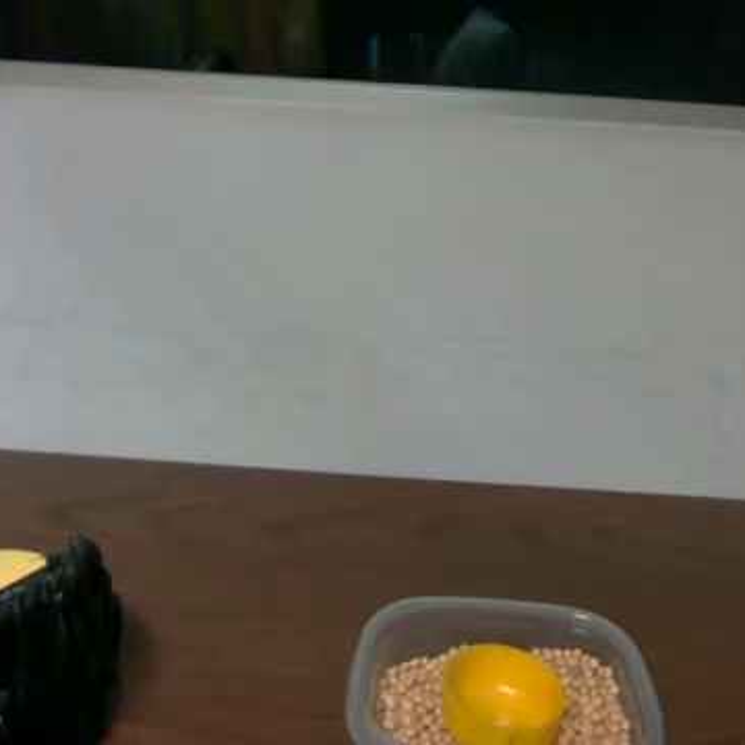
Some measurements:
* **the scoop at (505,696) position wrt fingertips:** Right: 37 mm, then down: 245 mm, then forward: 189 mm
